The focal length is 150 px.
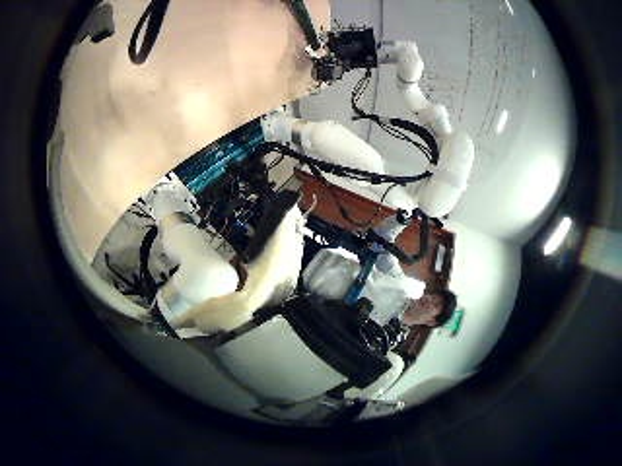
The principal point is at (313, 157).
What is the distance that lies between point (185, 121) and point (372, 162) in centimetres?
43.5

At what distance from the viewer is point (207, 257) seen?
0.556ft

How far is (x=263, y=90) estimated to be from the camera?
41.9 cm

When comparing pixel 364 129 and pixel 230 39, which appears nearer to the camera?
pixel 230 39

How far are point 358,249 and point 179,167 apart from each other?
33.43 inches

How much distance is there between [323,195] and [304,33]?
1.667 m

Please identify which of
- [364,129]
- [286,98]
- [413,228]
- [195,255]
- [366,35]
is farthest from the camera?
[413,228]

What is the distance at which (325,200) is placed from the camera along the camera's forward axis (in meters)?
1.788

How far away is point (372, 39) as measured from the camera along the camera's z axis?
33.7 centimetres

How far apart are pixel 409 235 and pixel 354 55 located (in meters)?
1.940

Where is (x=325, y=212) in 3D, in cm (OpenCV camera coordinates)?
(14.5, 64.7, 166.5)

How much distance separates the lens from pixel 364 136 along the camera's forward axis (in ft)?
4.366

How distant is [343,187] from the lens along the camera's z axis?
6.106 ft

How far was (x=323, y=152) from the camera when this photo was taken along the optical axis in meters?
0.364

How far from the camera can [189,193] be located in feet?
1.111

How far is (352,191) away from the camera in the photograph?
1.808m

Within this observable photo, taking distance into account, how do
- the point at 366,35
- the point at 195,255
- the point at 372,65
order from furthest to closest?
the point at 372,65 > the point at 366,35 > the point at 195,255

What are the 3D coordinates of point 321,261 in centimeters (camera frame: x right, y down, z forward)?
(4.2, 52.0, 64.2)

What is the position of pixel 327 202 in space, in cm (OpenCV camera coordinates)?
(17.6, 56.0, 176.6)

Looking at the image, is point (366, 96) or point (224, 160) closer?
point (224, 160)

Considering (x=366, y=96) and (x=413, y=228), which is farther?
(x=413, y=228)

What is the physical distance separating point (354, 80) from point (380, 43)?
785mm

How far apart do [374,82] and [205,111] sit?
111.8 centimetres
